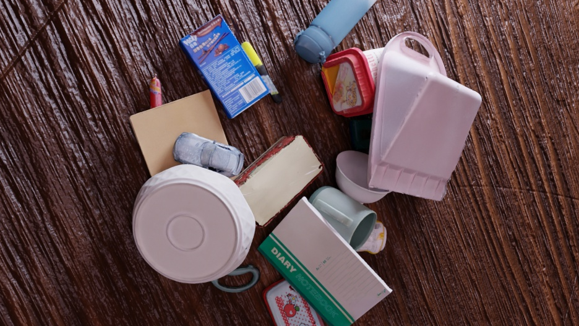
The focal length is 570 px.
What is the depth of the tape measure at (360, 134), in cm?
106.4
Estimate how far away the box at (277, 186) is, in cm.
97.8
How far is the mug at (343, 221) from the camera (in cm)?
97.9
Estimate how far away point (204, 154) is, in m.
0.934
